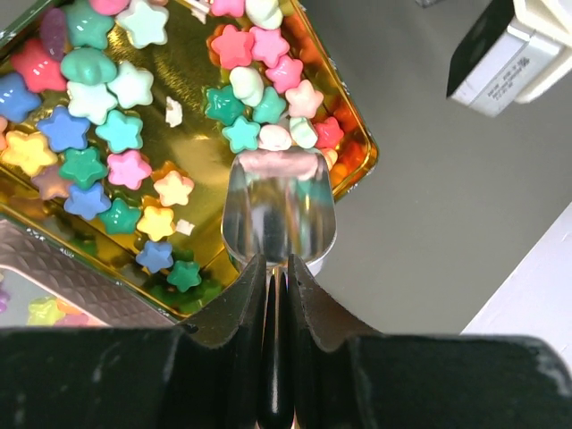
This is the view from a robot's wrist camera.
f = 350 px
Question: From the camera, how far is the spot at pixel (412,238)? No need to be exact. Write numbers in words.
Answer: Thirty-six centimetres

Question: Tell me how far into the scene the spot at pixel (431,279) sits, measured from the camera. No need to be exact. Write numbers in words.
Answer: Forty-one centimetres

Question: Judging from the image, how far is the spot at pixel (519,211) from the spot at pixel (349,253)? No need to be exact. Write numbers in words.
Answer: Twenty-five centimetres

Question: Find the depth of the spot at pixel (256,341). No need to be exact. Write numbers in words.
Answer: Nine centimetres

Question: Compare the depth of the spot at pixel (494,64) and the spot at pixel (349,253); which is closer to the camera?
Answer: The spot at pixel (494,64)

Question: depth from camera for the spot at pixel (84,68)
No need to be exact. Write numbers in words.
Answer: Sixteen centimetres

Question: Range to the spot at pixel (519,211)? No need to be exact. Write numbers in words.
Answer: Forty-three centimetres

